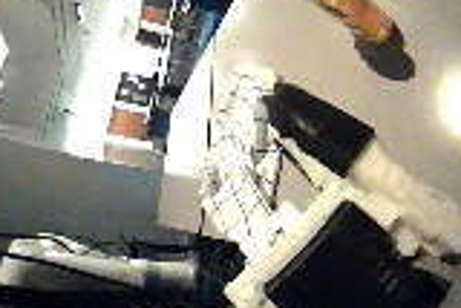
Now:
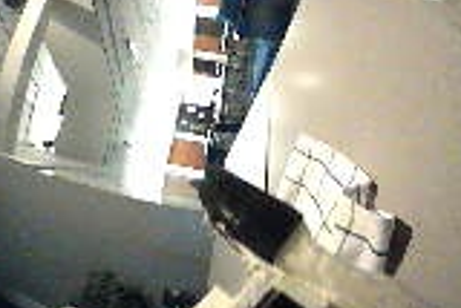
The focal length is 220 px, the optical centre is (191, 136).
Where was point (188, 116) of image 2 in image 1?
[130, 86]
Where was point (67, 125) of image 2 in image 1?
[7, 90]
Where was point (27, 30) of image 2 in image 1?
out of view
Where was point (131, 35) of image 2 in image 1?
[80, 0]
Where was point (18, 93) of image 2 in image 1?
out of view
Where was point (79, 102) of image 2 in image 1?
[20, 67]
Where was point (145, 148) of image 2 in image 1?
[85, 116]
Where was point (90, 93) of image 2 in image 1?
[33, 58]
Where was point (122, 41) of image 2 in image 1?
[71, 5]
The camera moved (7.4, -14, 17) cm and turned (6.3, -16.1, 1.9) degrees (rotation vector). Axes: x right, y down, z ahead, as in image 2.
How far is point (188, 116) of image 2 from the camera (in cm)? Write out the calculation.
Match in image 1: (130, 86)
Lens distortion: small
Without the rotation = (130, 86) rotated by (-6.3, 16.1, -1.9) degrees = (193, 113)
Shift in x = 193 - 188 = 5 px, too small to triangulate
Estimated depth: about 555.0 cm
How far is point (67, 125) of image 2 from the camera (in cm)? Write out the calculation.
Match in image 1: (7, 90)
Lens distortion: too large to triangulate
Estimated depth: about 399.5 cm
